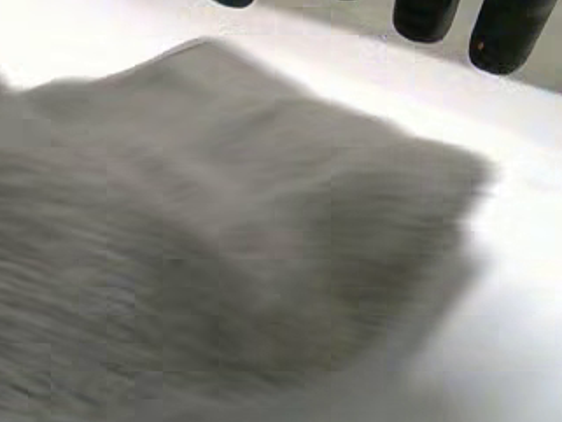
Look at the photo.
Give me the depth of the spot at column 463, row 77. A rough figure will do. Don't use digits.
six hundred fifty-two millimetres
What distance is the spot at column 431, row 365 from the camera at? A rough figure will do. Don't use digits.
two hundred sixty-one millimetres
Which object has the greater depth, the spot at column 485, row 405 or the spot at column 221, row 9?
the spot at column 221, row 9
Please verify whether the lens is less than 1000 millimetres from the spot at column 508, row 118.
yes
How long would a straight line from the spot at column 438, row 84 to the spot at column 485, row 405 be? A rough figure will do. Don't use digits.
four hundred fourteen millimetres
